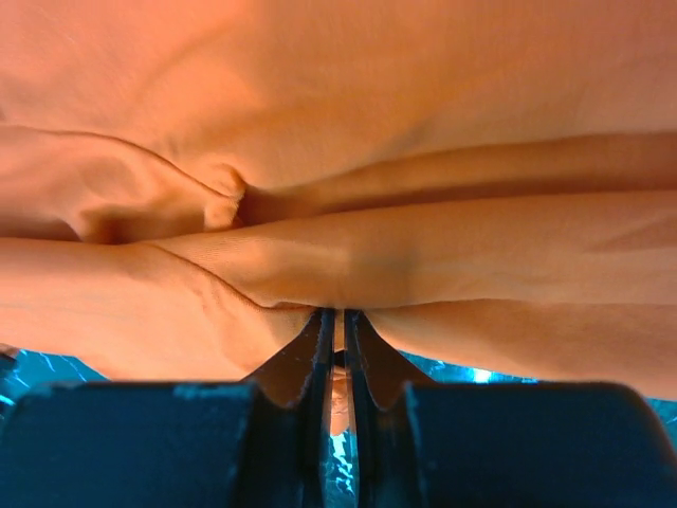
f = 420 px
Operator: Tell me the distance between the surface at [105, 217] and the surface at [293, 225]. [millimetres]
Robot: Roughly 76 millimetres
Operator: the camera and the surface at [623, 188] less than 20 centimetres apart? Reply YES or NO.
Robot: YES
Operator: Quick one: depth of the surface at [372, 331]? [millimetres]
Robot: Roughly 112 millimetres
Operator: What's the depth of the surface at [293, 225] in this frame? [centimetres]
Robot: Roughly 12.6 centimetres
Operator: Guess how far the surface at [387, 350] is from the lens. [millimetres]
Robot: Roughly 98 millimetres
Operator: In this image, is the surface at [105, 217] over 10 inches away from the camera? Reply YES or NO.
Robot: NO
